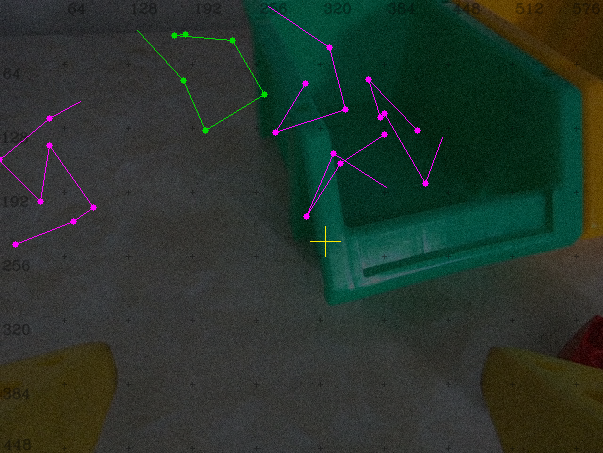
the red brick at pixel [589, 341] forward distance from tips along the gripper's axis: 43 millimetres
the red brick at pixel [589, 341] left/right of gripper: Right
